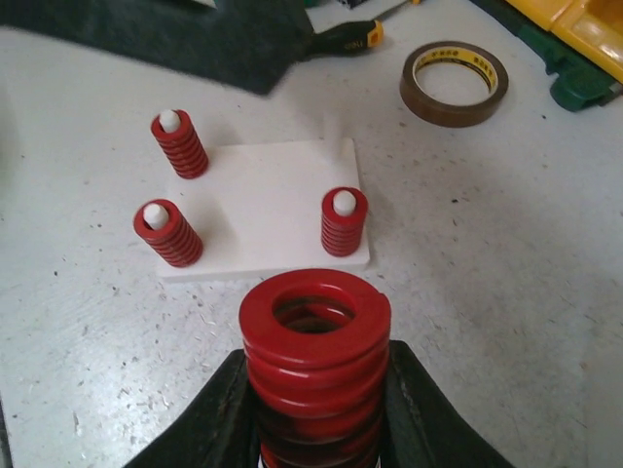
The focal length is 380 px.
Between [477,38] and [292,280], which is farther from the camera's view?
[477,38]

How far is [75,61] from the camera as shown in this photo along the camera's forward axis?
0.40 meters

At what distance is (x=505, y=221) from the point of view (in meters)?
0.30

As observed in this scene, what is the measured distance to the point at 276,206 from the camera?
0.31 meters

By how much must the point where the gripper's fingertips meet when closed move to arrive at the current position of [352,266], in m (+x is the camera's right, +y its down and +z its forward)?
(0.032, -0.008, 0.184)

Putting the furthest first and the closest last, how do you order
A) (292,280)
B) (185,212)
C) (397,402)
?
(185,212) > (292,280) > (397,402)

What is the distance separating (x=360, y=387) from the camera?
0.244 ft

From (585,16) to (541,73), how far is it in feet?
0.18

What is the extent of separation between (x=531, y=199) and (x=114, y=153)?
1.209 feet

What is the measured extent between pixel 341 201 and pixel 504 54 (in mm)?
296

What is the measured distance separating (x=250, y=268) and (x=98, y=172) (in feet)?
0.57

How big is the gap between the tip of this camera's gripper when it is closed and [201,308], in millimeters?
200

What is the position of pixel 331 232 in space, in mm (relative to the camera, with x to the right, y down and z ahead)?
(15, 0, 252)

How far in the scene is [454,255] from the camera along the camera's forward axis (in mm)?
292

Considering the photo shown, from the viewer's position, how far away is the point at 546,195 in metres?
0.32

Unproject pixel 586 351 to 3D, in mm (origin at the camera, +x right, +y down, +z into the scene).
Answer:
(192, 82, 258)

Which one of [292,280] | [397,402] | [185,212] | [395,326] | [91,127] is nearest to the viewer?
[397,402]

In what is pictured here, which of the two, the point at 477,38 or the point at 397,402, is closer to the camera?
the point at 397,402

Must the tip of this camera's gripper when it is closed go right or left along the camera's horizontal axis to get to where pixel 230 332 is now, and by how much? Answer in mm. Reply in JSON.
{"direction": "left", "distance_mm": 57}

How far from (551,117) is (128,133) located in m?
0.40

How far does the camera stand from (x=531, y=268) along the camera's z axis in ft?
0.94

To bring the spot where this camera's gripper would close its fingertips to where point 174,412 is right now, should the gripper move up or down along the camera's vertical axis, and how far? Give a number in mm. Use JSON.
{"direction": "down", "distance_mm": 85}

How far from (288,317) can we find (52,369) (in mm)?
252

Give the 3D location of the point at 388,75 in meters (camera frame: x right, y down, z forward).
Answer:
(0.082, -0.159, 0.383)

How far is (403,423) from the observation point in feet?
0.21

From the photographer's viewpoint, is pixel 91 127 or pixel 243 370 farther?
pixel 91 127

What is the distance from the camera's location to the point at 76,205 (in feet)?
1.05
